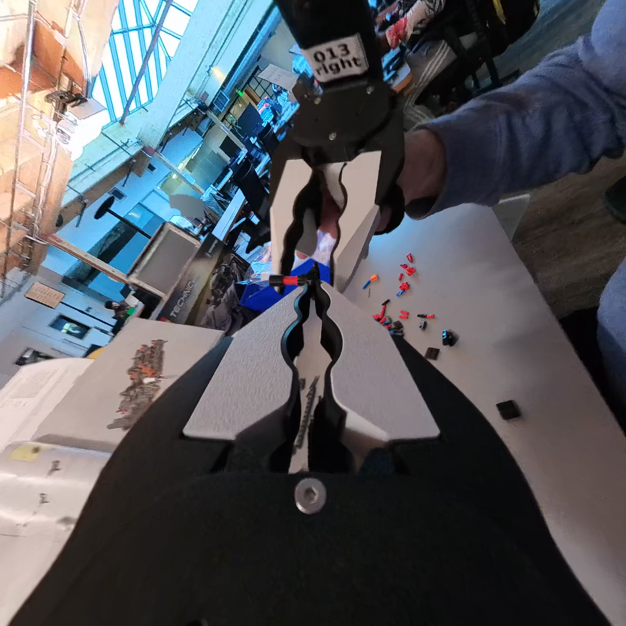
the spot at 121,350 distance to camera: 484mm
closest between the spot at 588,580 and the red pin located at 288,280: the red pin located at 288,280
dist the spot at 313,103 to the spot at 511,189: 229mm
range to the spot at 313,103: 200mm
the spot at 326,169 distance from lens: 205mm
